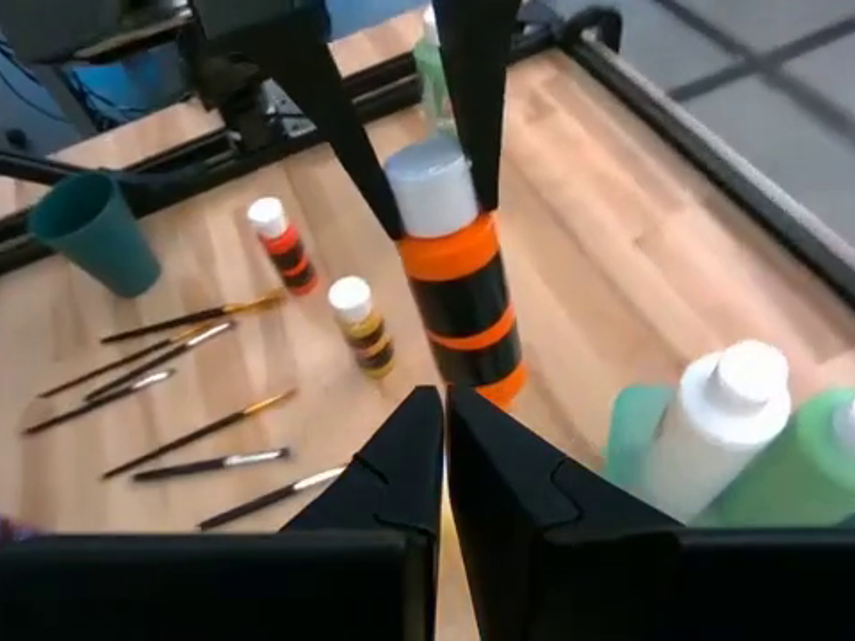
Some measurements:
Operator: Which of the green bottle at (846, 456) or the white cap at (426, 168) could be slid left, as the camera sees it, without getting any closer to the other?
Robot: the white cap
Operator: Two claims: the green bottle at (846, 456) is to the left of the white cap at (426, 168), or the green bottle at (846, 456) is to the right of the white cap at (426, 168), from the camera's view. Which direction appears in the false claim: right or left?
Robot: left
